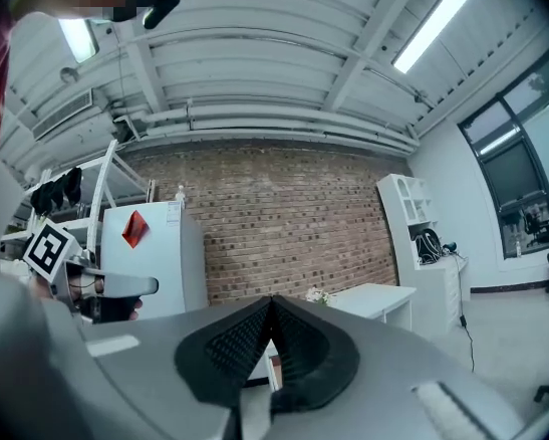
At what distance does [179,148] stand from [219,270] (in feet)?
4.64

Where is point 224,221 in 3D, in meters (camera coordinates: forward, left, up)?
(1.328, 0.454, -0.013)

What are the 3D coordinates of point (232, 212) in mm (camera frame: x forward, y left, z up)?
(1363, 389, 70)

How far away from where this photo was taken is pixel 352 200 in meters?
1.66

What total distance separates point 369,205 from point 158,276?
2.10 metres

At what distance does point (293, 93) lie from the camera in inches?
57.33

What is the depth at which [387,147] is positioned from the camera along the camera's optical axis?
1905mm

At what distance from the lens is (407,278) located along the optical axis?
4.315 feet

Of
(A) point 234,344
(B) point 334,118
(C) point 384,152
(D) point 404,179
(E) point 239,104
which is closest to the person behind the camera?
(A) point 234,344

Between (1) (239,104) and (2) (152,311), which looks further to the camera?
(1) (239,104)

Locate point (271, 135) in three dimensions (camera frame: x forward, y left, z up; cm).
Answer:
(167.2, 3.3, 101.2)

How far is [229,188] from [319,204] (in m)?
0.94

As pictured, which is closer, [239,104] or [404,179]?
[239,104]

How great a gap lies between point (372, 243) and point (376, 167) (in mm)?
1161

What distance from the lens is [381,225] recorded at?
165.1 cm

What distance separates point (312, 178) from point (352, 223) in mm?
672

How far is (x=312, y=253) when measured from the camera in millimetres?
1402

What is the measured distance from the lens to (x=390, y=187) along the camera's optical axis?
1.53 m

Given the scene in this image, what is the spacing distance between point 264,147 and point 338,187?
0.97 m

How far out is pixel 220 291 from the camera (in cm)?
115.6

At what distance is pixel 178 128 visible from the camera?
123.2 centimetres

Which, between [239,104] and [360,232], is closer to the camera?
[239,104]

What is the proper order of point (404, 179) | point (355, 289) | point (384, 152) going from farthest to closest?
point (384, 152), point (404, 179), point (355, 289)
